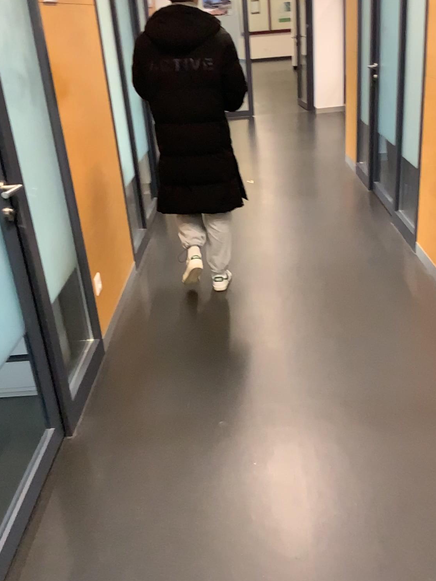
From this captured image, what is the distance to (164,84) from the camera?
10.4ft

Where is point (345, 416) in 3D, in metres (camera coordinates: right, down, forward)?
(0.50, 0.50, 2.43)

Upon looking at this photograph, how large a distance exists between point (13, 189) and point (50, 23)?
100 cm

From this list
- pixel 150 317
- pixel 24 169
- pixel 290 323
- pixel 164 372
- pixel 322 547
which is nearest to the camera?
pixel 322 547

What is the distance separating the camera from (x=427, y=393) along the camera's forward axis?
252 cm

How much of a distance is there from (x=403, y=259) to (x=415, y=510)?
7.17 feet

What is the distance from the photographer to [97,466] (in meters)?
2.30

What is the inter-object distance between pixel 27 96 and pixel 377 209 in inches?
127

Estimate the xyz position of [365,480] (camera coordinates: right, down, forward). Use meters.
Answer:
(0.50, 0.64, 2.08)

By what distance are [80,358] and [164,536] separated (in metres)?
1.12

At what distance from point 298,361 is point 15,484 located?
51.8 inches

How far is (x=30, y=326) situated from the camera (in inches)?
84.9

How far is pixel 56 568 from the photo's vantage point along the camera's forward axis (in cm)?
188

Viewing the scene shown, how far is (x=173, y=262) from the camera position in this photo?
414 centimetres

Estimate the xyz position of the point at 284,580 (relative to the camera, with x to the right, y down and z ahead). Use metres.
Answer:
(0.19, 0.82, 1.76)

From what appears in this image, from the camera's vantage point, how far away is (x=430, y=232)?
365cm

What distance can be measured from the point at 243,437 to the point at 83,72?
1800 mm

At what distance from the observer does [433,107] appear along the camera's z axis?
3.42 meters

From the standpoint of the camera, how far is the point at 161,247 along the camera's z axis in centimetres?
444

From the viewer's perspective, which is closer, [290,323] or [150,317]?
[290,323]

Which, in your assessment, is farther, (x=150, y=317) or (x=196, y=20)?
(x=150, y=317)

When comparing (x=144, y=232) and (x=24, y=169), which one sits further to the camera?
(x=144, y=232)

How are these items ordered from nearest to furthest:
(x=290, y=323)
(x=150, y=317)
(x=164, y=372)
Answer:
1. (x=164, y=372)
2. (x=290, y=323)
3. (x=150, y=317)
